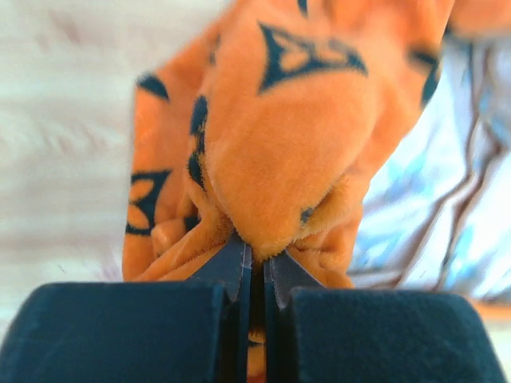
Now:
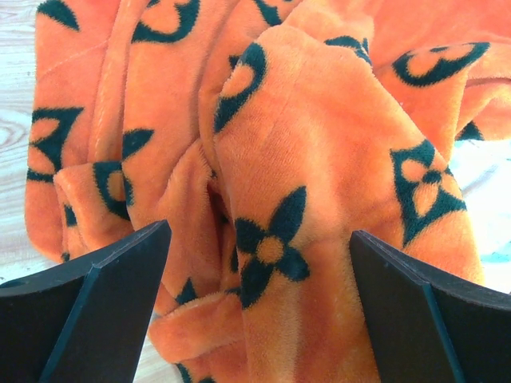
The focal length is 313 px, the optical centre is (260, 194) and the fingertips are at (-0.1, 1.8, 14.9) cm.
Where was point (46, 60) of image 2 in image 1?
[143, 128]
